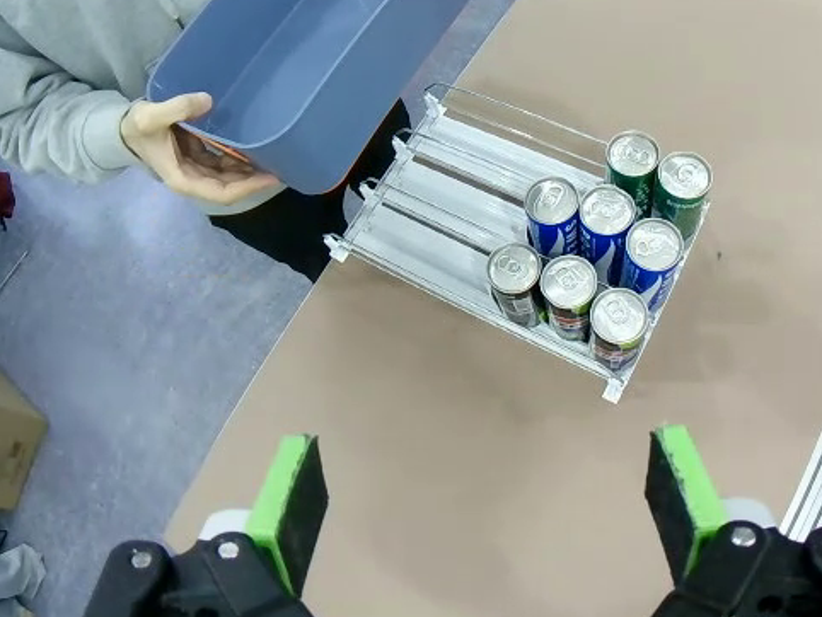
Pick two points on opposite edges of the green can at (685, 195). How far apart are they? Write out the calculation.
Actual span ≈ 4.8 cm
Endpoints: (656, 186), (705, 202)
Span in pixels = √((705 − 656)² + (202 − 186)²) = 52 px
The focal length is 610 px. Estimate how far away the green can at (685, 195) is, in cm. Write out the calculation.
Depth = focal length × actual span / span in pixels = 610 × 4.8 / 52 = 56.3 cm
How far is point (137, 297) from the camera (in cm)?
178.9
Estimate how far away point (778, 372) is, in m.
0.602
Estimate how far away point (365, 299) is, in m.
0.705
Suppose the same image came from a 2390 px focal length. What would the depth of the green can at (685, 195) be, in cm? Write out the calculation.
Depth = focal length × actual span / span in pixels = 2390 × 4.8 / 52 = 220.6 cm
